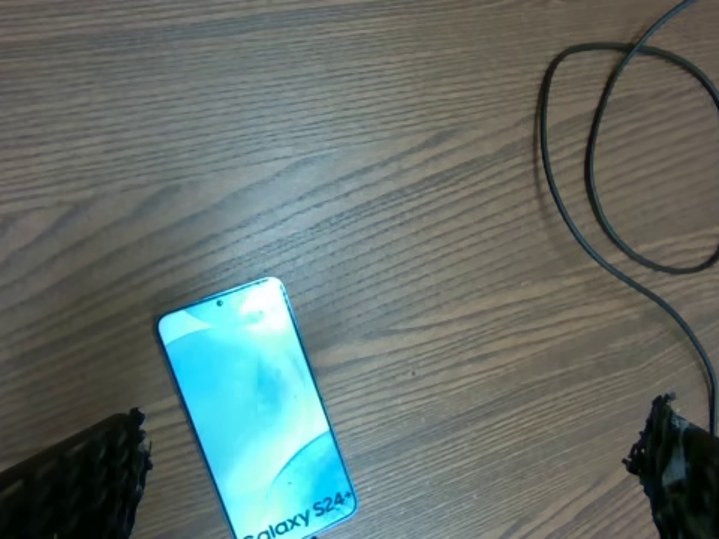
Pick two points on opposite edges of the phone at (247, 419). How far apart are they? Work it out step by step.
Real span ~ 7.4 cm
Edge pixels: (196, 437), (320, 395)
Apparent span = sqrt((320 - 196)**2 + (437 - 395)**2) = 131 px
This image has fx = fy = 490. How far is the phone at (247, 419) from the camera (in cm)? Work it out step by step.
Depth = focal length * real span / apparent span = 490 * 7.4 / 131 = 27.7 cm
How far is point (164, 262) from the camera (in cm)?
27.9
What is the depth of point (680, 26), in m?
0.409
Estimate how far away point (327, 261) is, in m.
0.309
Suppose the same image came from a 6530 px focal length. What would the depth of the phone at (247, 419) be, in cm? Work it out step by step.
Depth = focal length * real span / apparent span = 6530 * 7.4 / 131 = 368.9 cm
